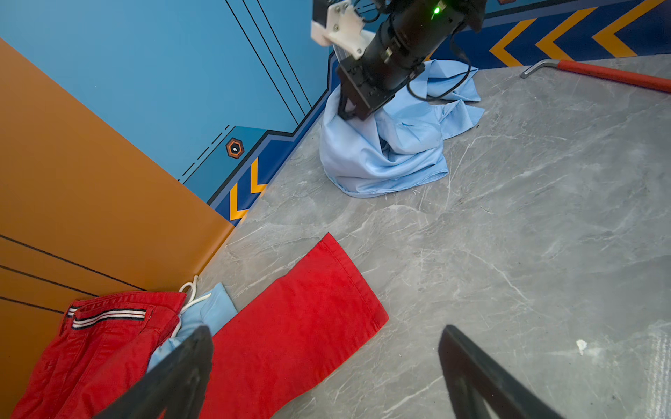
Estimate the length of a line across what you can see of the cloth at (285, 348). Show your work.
Actual size ~ 15.4 cm
Edge pixels: (247, 305), (317, 384)
Size in the image = sqrt((317 - 247)**2 + (384 - 305)**2) = 106 px
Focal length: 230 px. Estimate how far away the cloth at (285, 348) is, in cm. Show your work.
Distance from the camera = focal length * actual size / size in the image = 230 * 15.4 / 106 = 33.4 cm
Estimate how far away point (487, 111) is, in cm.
45.2
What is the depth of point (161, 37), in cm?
41.9
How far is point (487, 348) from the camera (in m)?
0.265
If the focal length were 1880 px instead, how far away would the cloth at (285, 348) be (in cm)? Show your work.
Distance from the camera = focal length * actual size / size in the image = 1880 * 15.4 / 106 = 273.1 cm
